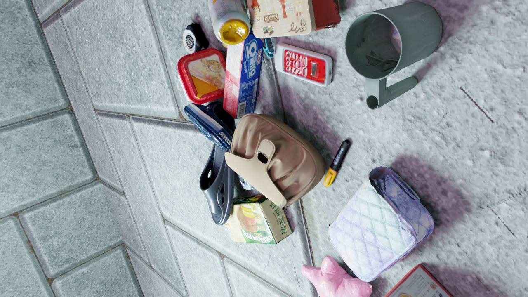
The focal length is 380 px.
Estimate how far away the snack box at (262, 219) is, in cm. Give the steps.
Edge pixels: (224, 224), (289, 224)
Physical span ≈ 17.6 cm
Span in pixels = 289 − 224 = 65 px
Distance = focal length × physical span / span in pixels = 380 × 17.6 / 65 = 102.9 cm
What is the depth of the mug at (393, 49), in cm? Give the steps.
Edge pixels: (349, 62), (442, 23)
Physical span ≈ 13.4 cm
Span in pixels = √((442 − 349)² + (62 − 23)²) = 101 px
Distance = focal length × physical span / span in pixels = 380 × 13.4 / 101 = 50.4 cm
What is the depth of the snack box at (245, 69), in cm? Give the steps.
Edge pixels: (250, 32), (242, 116)
Physical span ≈ 18.3 cm
Span in pixels = √((250 − 242)² + (116 − 32)²) = 84 px
Distance = focal length × physical span / span in pixels = 380 × 18.3 / 84 = 82.8 cm
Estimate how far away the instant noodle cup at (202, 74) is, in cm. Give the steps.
Edge pixels: (202, 50), (202, 104)
Physical span ≈ 13.1 cm
Span in pixels = 104 − 50 = 54 px
Distance = focal length × physical span / span in pixels = 380 × 13.1 / 54 = 92.2 cm
